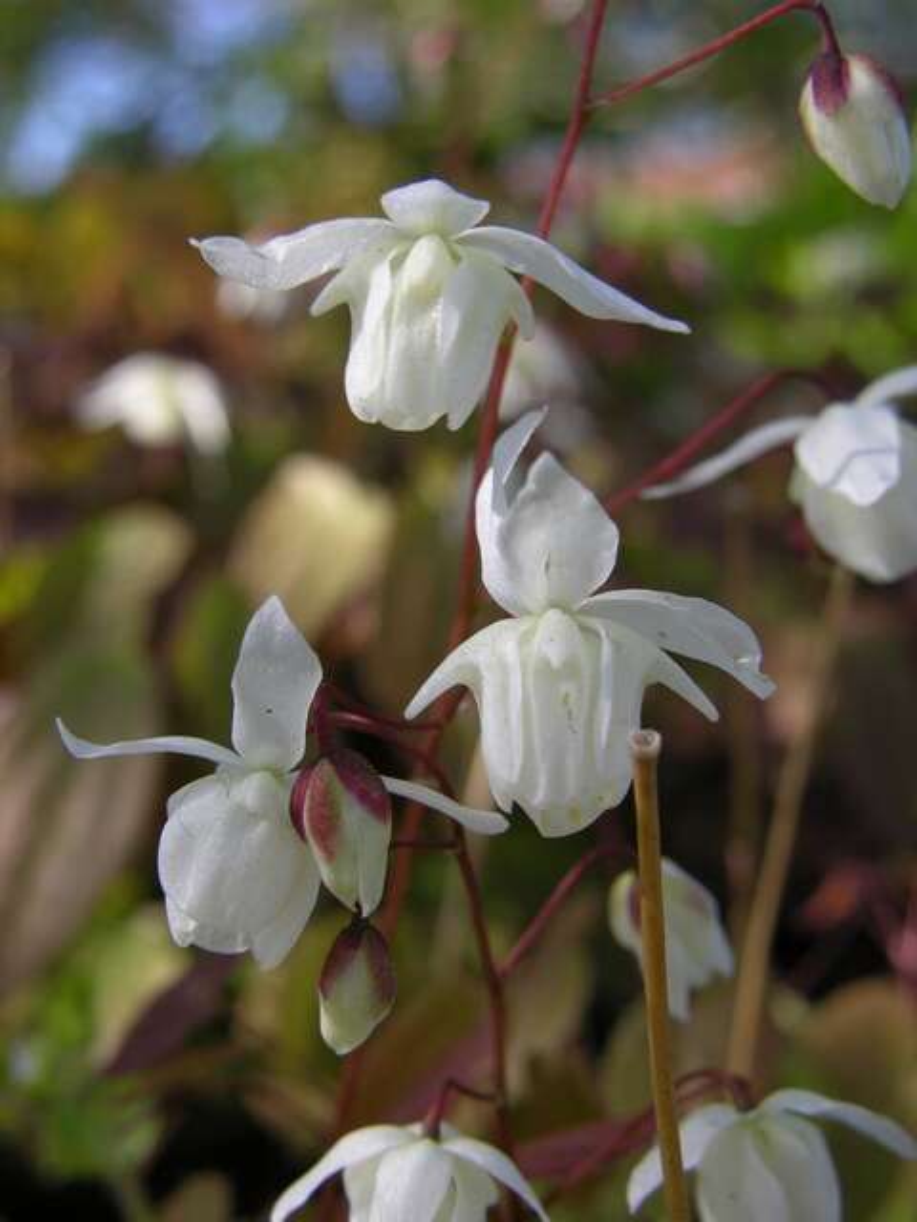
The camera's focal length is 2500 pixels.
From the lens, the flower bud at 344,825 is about 98mm away.
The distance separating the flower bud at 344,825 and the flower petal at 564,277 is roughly 25mm.
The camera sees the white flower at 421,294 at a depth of 107mm.
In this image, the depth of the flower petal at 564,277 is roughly 105mm.
